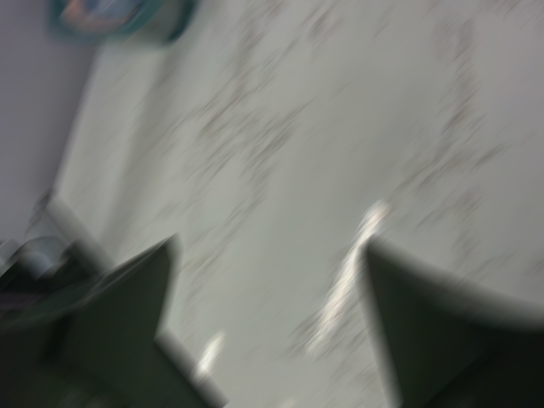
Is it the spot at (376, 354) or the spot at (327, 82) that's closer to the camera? the spot at (376, 354)
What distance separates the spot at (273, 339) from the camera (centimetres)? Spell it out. thirty-five centimetres
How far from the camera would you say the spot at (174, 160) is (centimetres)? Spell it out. forty-eight centimetres
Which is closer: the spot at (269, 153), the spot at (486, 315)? the spot at (486, 315)
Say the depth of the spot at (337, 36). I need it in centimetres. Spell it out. thirty-four centimetres
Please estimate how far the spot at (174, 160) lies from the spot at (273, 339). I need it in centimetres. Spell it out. twenty-eight centimetres
